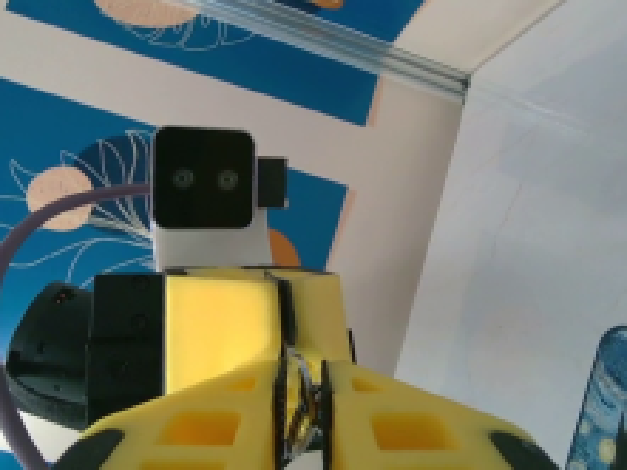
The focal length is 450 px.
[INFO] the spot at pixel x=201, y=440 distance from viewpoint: 7.4 cm
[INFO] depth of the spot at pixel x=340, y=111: 77.0 cm
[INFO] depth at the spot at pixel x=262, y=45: 75.2 cm
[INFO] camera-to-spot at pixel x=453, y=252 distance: 61.0 cm
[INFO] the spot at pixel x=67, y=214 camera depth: 68.9 cm
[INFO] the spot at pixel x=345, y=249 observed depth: 75.6 cm
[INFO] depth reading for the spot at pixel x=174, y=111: 72.4 cm
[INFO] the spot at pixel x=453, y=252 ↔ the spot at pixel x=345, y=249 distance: 19.8 cm
